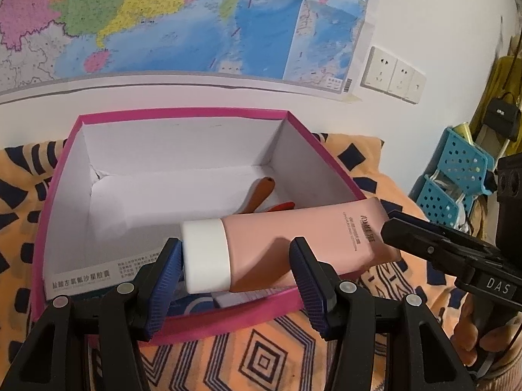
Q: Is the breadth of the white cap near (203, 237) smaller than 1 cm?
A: No.
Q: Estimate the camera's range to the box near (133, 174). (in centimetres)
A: 32.0 cm.
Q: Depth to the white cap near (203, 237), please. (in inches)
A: 4.6 in.
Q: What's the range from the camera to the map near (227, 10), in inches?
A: 9.8 in.
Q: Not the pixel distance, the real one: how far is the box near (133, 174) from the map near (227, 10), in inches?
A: 10.4 in.
